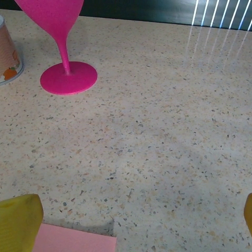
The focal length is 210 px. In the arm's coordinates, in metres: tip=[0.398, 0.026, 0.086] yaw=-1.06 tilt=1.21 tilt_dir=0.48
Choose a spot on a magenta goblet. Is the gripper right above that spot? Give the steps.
Magenta goblet: pixel (68, 78)
Going straight down, the gripper lands at: (136, 247)
Error right in the image: about -0.091 m
Error up in the image: about 0.192 m
Image right, in the arm's axes = (cos(yaw), sin(yaw)) = (cos(-1.06), sin(-1.06)) = (0.489, -0.872)
Image up, in the arm's axes = (-sin(yaw), cos(yaw)) = (0.872, 0.489)
Move = error right * image right + error up * image up = -0.091 * (0.489, -0.872) + 0.192 * (0.872, 0.489) = (0.123, 0.173) m
Target = tip + move = (0.398, 0.026) + (0.123, 0.173) = (0.521, 0.199) m
Length of the move = sqrt(0.123^2 + 0.173^2) = 0.212 m
Lined up (within 0.02 m)? 0.212 >= 0.02, so no
